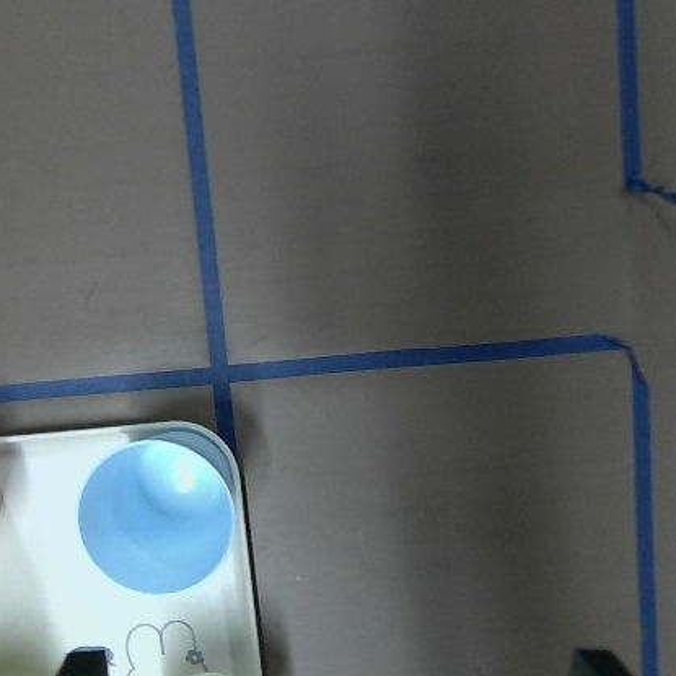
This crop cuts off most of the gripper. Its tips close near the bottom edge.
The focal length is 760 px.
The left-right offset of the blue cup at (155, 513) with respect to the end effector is ninety-one millimetres to the left.
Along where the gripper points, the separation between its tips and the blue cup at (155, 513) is two hundred seventy-two millimetres.
